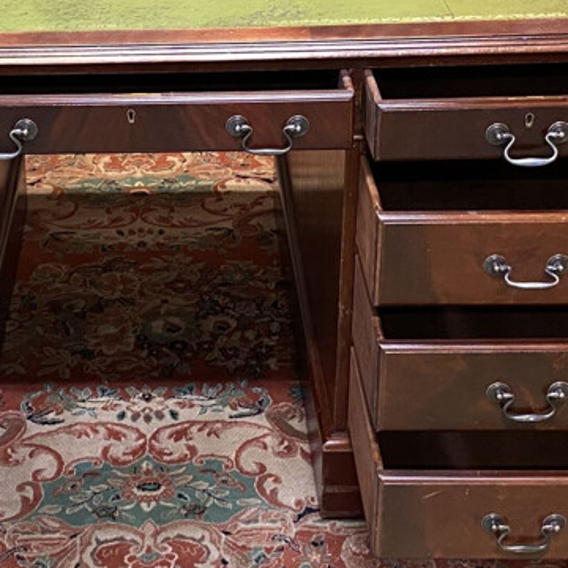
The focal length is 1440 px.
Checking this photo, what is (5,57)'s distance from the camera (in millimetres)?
1663

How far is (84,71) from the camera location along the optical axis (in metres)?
1.68

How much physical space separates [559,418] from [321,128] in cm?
43

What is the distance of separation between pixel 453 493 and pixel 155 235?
48.5 inches

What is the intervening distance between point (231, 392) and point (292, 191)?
0.47 m

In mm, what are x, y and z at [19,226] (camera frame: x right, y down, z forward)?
(-512, -111, 2766)

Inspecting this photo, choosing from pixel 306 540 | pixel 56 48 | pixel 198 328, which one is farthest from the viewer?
pixel 198 328

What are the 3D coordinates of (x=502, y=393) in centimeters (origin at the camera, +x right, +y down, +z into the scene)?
(25, 12, 169)

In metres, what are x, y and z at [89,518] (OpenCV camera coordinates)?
(-0.27, 0.33, 2.00)

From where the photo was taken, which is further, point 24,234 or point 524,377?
point 24,234

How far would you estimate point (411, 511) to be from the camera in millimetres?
1680

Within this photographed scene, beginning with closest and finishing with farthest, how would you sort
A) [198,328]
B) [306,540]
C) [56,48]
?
[56,48], [306,540], [198,328]

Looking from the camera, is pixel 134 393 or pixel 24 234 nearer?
pixel 134 393

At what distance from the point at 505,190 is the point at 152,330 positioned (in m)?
0.74

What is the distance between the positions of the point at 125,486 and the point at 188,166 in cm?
115

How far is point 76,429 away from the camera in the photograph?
2203mm

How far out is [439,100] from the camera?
1680 mm

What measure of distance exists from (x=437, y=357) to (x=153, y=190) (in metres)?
1.42

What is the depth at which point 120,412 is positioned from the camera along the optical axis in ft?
7.38

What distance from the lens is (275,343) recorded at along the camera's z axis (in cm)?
243

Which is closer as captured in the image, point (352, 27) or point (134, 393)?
point (352, 27)

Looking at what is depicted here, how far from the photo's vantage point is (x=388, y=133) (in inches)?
66.0

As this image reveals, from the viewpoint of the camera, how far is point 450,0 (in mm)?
1817
